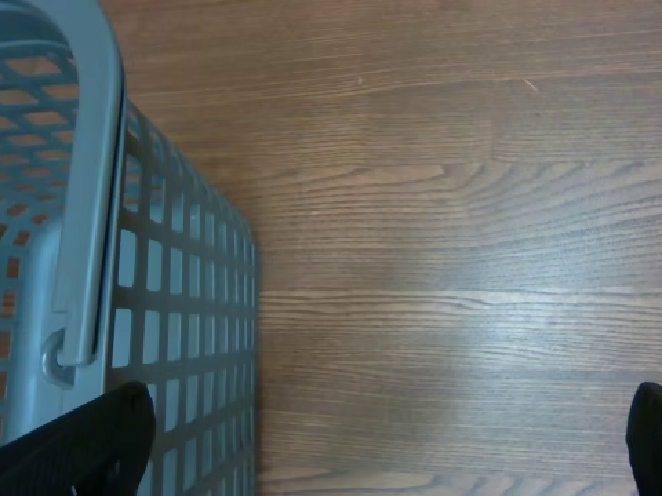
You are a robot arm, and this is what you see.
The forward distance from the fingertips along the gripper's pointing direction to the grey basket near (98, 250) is 2.8 inches.
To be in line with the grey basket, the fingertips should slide 4.0 inches left.
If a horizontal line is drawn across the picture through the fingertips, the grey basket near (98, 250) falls above it.
